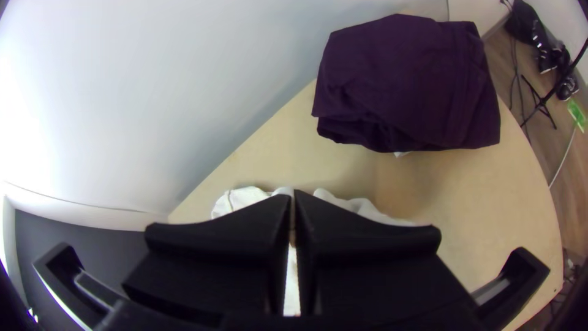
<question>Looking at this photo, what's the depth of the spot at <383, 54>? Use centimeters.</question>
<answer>About 25.8 centimeters</answer>
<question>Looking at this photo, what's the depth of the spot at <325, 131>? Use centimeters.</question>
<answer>About 36.5 centimeters</answer>
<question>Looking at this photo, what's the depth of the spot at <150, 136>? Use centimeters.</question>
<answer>About 58.2 centimeters</answer>
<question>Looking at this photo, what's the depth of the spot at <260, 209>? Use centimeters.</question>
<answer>About 6.9 centimeters</answer>
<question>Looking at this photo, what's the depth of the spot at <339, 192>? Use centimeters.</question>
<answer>About 39.8 centimeters</answer>
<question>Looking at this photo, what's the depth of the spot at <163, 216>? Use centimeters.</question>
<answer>About 116.9 centimeters</answer>
